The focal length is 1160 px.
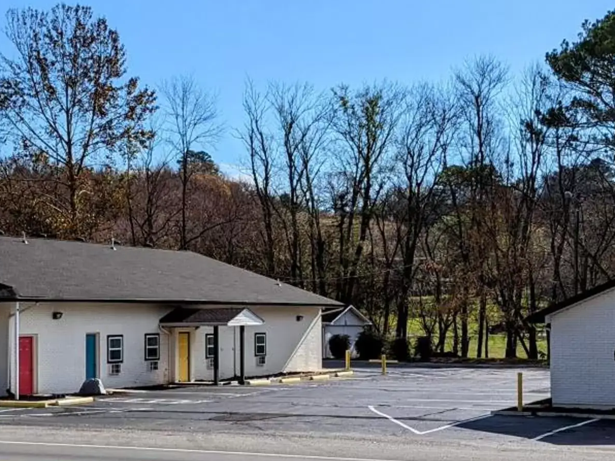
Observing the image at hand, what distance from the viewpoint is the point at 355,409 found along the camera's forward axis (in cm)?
3065

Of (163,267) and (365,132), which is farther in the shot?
(365,132)

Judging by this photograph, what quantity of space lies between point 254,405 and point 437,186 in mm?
41063

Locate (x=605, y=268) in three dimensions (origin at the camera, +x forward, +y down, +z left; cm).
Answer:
(6564, 204, -1614)

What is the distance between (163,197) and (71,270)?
33945 millimetres

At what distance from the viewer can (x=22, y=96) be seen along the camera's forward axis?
54213 mm

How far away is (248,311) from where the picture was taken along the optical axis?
44173 millimetres

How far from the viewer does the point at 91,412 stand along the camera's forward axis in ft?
97.3

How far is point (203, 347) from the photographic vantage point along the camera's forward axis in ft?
143

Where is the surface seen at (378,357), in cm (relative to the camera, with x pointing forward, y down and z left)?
(6283, 675, -372)

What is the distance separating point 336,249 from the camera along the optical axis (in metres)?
74.8

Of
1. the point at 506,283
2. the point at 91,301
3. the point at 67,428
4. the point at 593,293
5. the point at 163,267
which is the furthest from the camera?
the point at 506,283

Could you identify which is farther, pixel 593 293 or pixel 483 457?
pixel 593 293

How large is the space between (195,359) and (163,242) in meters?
29.6

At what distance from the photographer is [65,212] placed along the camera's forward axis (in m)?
54.2

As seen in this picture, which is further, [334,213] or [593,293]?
[334,213]

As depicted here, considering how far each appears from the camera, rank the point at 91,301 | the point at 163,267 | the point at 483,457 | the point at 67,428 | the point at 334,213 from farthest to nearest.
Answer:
the point at 334,213, the point at 163,267, the point at 91,301, the point at 67,428, the point at 483,457

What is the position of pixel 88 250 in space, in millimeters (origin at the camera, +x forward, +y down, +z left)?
(45461, 804, 8697)

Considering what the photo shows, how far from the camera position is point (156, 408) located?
30933 mm

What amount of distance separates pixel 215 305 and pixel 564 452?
23481mm

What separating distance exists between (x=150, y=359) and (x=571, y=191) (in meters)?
34.6

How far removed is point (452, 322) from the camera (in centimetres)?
6894

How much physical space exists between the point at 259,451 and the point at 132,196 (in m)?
49.1
